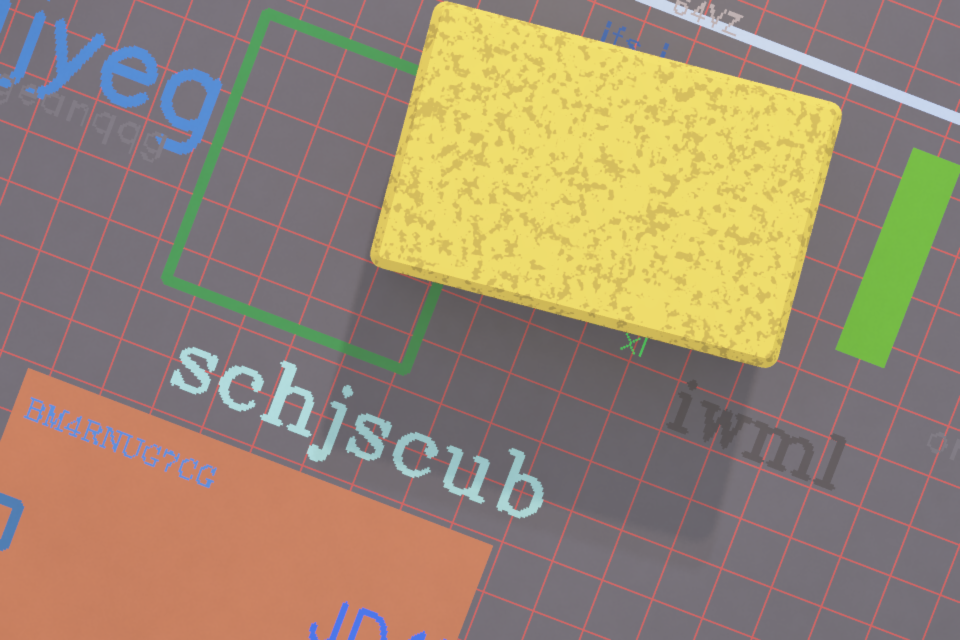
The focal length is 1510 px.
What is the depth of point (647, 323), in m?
0.307
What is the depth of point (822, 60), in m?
0.340
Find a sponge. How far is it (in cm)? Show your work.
Pixel: (605, 184)
Opposite edges: (402, 131), (809, 238)
Size in the image = √((809 − 402)² + (238 − 131)²) = 421 px
Real size ≈ 8.6 cm
Depth = focal length × real size / size in the image = 1510 × 8.6 / 421 = 30.8 cm
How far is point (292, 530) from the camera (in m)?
0.341
